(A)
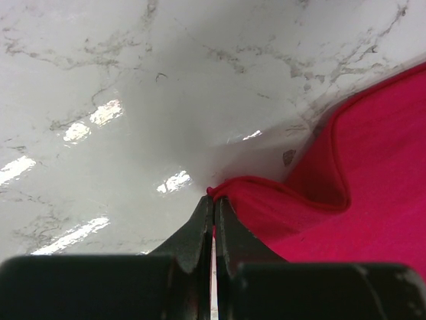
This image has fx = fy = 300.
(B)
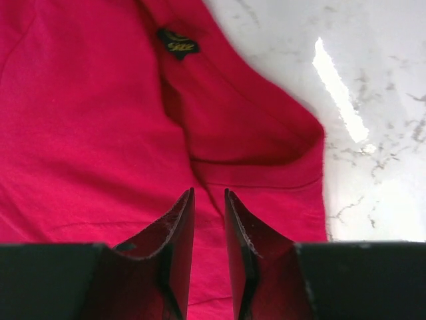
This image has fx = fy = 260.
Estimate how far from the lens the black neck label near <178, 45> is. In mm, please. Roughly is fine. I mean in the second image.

119

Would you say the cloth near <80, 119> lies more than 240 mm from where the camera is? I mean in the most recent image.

nope

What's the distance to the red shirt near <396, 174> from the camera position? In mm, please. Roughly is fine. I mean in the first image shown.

170

